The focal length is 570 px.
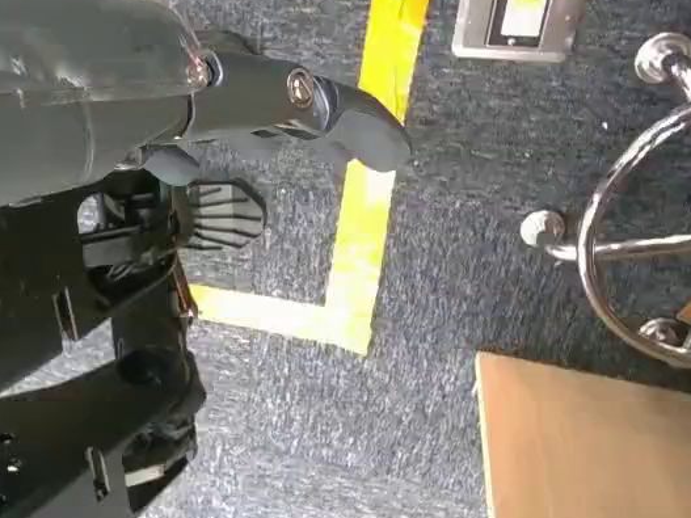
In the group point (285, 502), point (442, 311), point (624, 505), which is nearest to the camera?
point (624, 505)

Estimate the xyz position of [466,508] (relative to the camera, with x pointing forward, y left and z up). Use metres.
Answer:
(1.031, -0.209, -0.441)

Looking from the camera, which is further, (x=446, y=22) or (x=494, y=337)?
(x=494, y=337)

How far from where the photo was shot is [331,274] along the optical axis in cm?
82.7

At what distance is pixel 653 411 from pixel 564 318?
0.536 ft

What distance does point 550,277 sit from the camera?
0.79 metres

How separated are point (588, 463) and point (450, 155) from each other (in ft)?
1.30

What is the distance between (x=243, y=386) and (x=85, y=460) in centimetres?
61.9

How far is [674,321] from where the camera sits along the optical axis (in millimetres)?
797

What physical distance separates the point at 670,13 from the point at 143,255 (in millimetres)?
593

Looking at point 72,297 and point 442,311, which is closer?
point 72,297

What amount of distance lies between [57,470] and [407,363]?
24.50 inches

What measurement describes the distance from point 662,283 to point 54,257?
29.47 inches

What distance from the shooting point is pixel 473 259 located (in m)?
0.79

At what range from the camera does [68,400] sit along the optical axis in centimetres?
38.1

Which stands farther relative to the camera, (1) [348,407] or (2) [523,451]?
(1) [348,407]

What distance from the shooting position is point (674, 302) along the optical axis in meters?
0.79

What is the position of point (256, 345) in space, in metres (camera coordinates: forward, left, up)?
(0.907, 0.145, -0.140)

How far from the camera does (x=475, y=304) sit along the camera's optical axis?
825 mm

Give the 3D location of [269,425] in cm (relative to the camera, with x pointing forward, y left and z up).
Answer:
(99.2, 13.6, -29.5)

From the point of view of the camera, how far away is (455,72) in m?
0.68

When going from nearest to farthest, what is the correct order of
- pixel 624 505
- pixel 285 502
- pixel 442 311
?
pixel 624 505 < pixel 442 311 < pixel 285 502

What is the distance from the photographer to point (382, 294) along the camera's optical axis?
83.1cm
